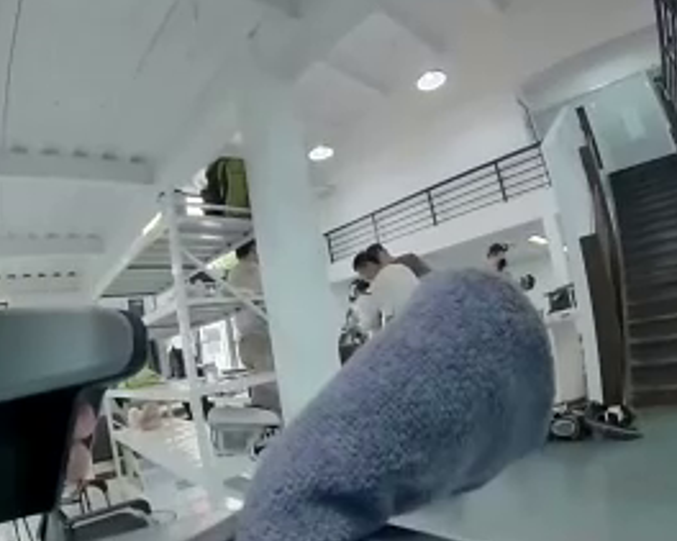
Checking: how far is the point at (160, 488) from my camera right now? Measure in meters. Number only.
2.265

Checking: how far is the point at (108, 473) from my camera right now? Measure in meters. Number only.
2.781

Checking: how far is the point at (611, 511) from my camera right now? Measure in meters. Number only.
1.232

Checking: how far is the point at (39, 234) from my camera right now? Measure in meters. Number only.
3.705

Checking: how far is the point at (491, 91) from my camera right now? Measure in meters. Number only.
7.163

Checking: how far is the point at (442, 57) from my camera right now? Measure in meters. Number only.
7.394

